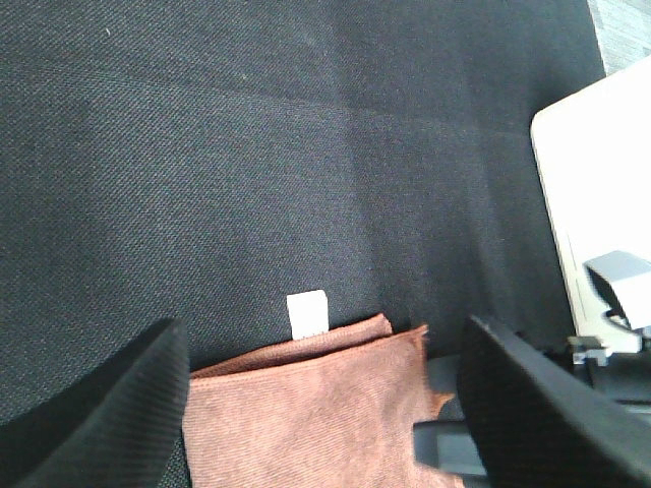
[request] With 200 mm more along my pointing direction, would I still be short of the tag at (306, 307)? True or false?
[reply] false
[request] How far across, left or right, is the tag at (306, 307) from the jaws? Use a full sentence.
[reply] The horizontal offset in the image from the tool tip to the tag at (306, 307) is 8 mm left.
